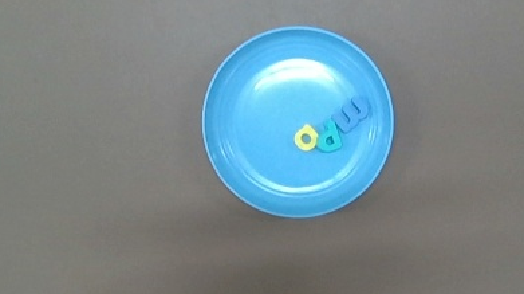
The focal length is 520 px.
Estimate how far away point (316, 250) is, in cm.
58.2
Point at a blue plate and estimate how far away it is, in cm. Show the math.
Position in the image: (260, 94)
Edge pixels: (201, 122), (394, 122)
Span in the image = 394 - 201 = 193 px
True span ≈ 19.9 cm
Depth = focal length · true span / span in the image = 520 · 19.9 / 193 = 53.6 cm
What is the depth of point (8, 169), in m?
0.566
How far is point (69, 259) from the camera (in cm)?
58.1
